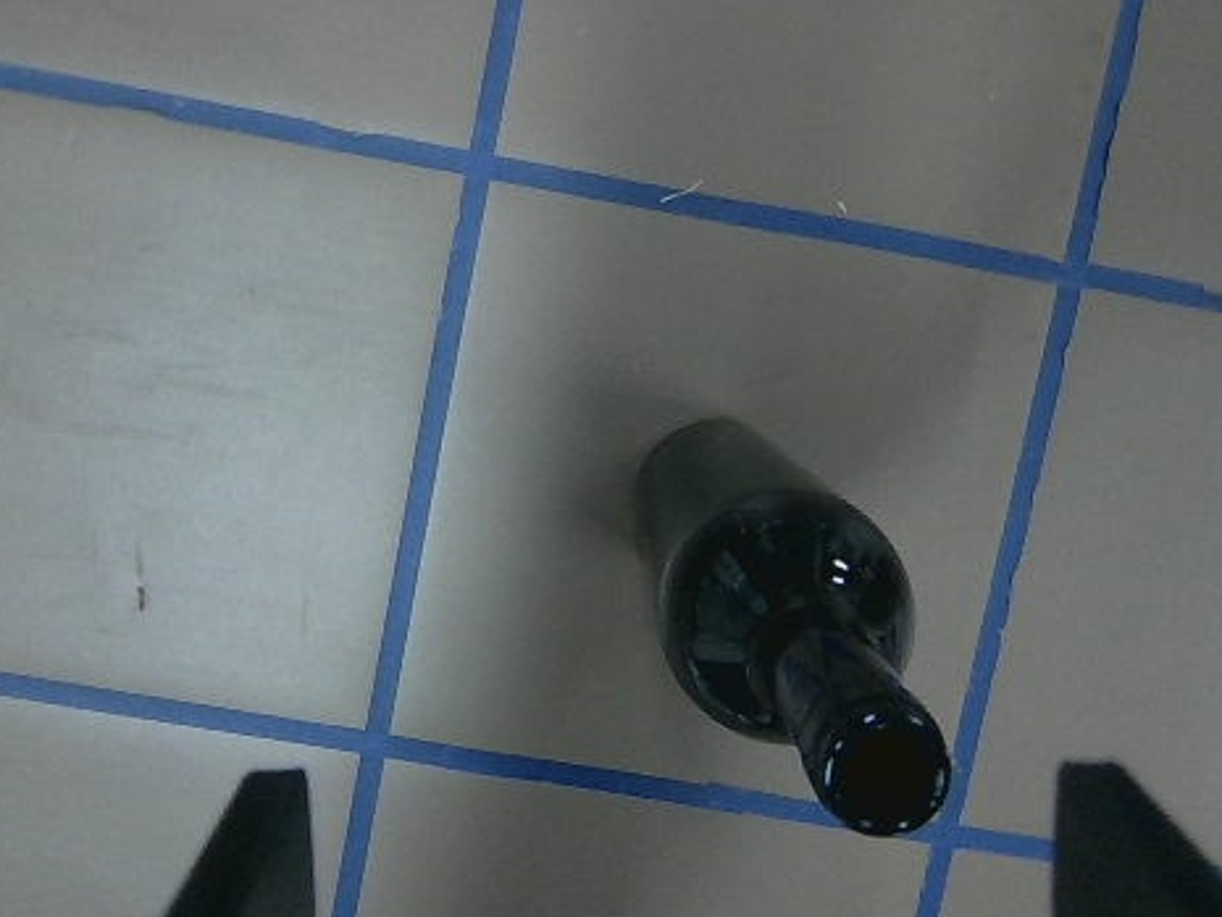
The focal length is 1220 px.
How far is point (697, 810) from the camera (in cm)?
50.5
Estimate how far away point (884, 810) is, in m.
0.242
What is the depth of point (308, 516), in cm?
48.8
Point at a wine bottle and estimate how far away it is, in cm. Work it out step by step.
Position in the image: (787, 589)
Edge pixels: (722, 722), (877, 526)
Span in pixels = sqrt((877 - 722)^2 + (722 - 526)^2) = 250 px
Physical span ≈ 6.9 cm
Depth = focal length * physical span / span in pixels = 1220 * 6.9 / 250 = 33.7 cm
